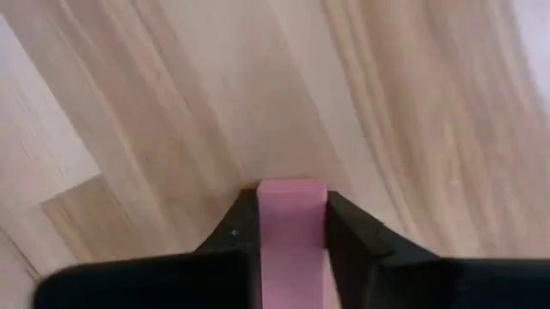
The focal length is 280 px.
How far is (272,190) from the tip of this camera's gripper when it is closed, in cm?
2.0

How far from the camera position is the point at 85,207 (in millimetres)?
110

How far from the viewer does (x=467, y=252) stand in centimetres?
11.2

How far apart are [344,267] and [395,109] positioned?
5.9cm

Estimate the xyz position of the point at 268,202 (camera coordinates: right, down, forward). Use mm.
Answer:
(-4, 16, 94)

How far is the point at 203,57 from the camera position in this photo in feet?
0.323

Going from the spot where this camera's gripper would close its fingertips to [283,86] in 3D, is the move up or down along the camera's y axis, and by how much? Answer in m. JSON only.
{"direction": "up", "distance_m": 0.043}

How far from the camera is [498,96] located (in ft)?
0.327

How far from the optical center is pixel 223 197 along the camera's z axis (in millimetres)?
109

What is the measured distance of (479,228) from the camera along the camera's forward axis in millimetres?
110

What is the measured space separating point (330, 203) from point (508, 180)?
0.238ft

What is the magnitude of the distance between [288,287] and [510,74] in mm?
110

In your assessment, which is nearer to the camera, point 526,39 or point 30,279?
point 526,39

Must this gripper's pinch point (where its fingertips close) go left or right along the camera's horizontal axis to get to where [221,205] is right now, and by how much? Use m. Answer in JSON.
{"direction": "left", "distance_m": 0.034}

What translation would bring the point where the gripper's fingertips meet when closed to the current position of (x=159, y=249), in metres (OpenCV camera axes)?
(-0.060, 0.020, 0.004)

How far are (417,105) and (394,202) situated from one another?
0.038 m

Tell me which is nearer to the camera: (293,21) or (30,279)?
(293,21)

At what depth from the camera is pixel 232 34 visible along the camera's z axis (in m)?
0.097

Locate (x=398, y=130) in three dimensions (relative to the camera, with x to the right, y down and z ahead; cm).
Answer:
(4.3, -0.9, 10.3)

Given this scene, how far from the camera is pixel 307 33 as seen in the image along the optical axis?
0.096 meters

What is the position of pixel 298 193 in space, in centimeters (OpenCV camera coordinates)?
(0.6, 1.3, 9.3)

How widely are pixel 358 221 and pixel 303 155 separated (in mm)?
35

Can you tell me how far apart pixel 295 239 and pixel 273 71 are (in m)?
0.059

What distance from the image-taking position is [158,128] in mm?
104
